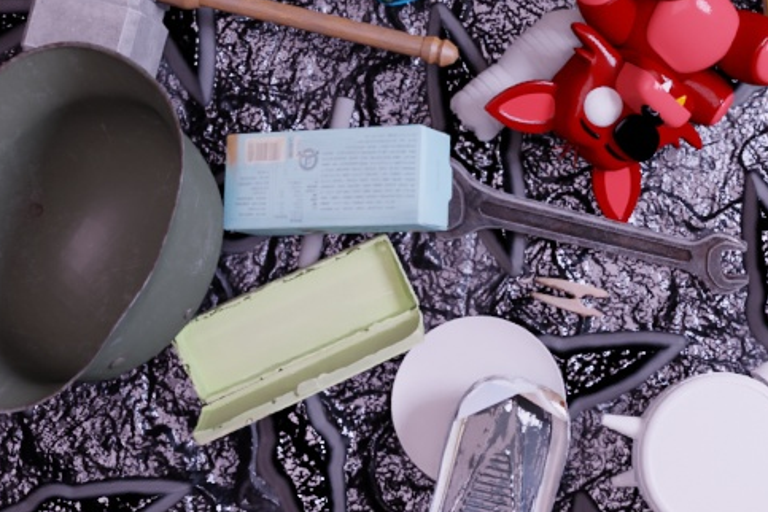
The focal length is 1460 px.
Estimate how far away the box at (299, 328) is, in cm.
110.4
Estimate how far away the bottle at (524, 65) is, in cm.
113.6
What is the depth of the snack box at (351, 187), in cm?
110.5
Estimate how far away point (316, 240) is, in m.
1.141
